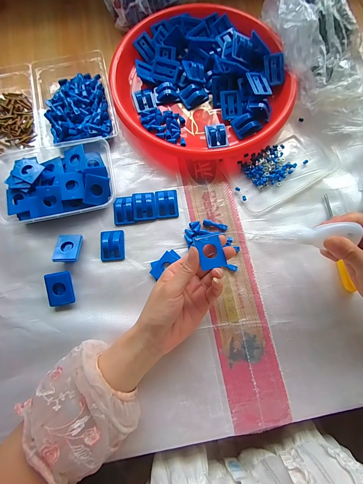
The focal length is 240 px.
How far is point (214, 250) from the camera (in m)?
0.283
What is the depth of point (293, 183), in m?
0.381
